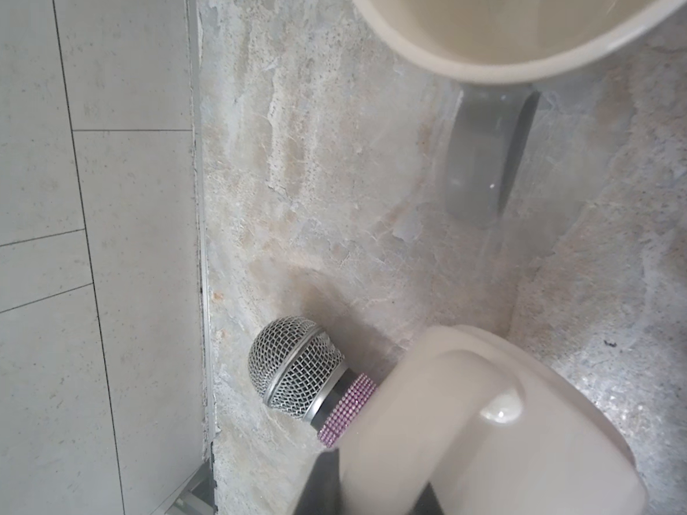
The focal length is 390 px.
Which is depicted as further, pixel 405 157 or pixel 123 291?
pixel 123 291

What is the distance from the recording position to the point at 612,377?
16.9 centimetres

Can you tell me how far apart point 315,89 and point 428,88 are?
2.43 inches

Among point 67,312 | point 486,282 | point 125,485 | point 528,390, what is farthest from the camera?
point 125,485

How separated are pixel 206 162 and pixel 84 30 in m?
0.100

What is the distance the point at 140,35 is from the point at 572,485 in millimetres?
326

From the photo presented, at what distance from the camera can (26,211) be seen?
9.42 inches

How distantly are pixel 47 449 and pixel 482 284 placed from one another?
0.313 m

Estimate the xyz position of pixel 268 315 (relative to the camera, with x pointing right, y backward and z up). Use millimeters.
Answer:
(-50, -264, -36)

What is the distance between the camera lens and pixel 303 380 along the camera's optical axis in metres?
0.204

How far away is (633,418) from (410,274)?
0.383ft

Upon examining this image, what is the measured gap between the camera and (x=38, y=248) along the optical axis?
249 mm

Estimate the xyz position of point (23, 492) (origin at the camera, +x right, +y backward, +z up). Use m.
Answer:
(-0.219, -0.279, -0.150)

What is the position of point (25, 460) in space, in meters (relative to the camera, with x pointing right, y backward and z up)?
(-0.213, -0.273, -0.127)

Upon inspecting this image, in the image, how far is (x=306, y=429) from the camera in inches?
10.89

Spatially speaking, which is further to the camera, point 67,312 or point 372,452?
point 67,312

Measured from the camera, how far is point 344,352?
241 mm

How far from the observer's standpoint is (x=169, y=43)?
0.939 feet

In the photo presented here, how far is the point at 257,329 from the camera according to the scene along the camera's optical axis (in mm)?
273

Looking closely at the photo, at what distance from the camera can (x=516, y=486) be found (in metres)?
0.093

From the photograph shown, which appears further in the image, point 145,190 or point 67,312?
point 145,190

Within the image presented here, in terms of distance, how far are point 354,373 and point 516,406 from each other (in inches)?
4.99

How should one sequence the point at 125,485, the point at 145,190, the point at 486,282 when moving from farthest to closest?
the point at 125,485, the point at 145,190, the point at 486,282
